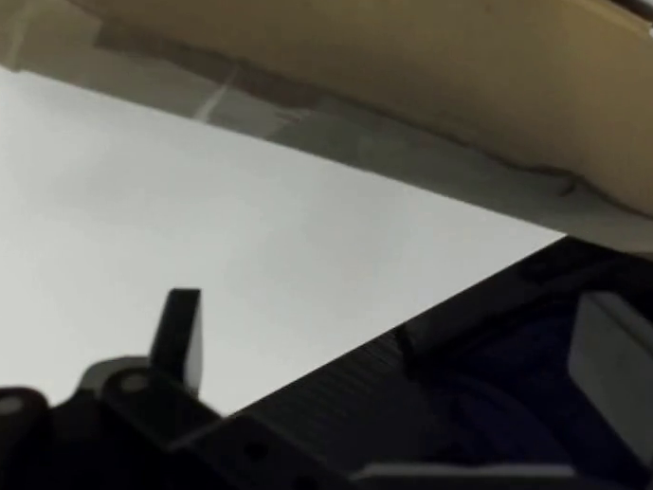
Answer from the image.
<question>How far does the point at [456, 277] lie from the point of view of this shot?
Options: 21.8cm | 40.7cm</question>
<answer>40.7cm</answer>
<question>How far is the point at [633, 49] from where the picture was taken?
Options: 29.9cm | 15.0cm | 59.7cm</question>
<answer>29.9cm</answer>
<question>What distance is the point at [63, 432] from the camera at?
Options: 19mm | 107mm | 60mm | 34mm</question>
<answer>107mm</answer>
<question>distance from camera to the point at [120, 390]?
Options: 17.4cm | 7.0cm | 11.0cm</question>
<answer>11.0cm</answer>
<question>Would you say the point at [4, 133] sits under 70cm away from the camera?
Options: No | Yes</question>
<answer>Yes</answer>
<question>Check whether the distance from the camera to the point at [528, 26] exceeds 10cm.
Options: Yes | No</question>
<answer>Yes</answer>
